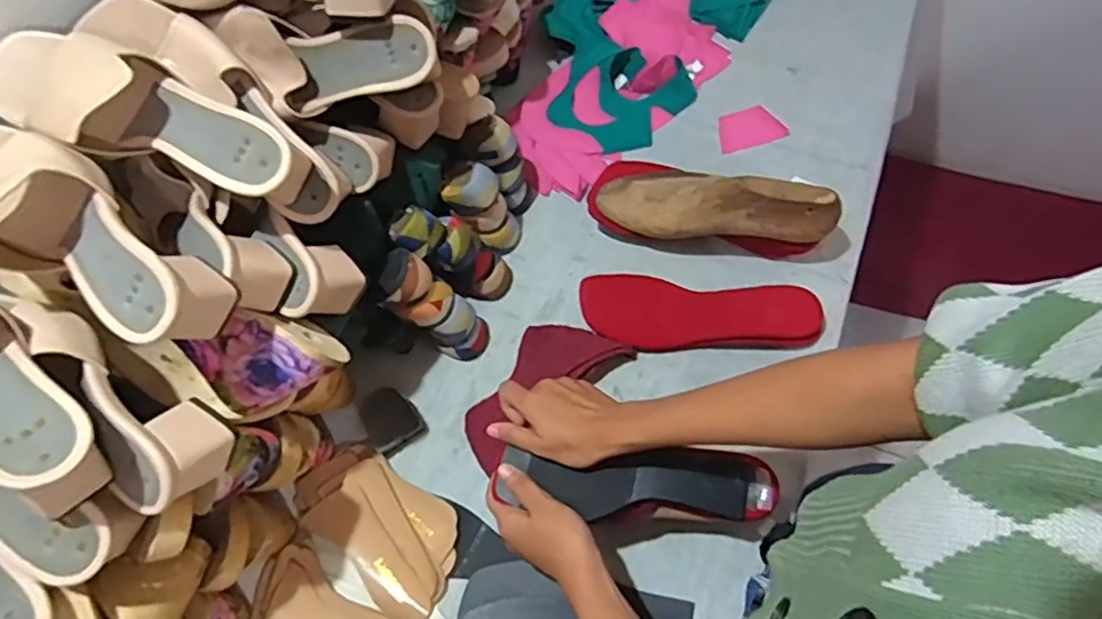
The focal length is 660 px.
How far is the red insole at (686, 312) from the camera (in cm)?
69.1
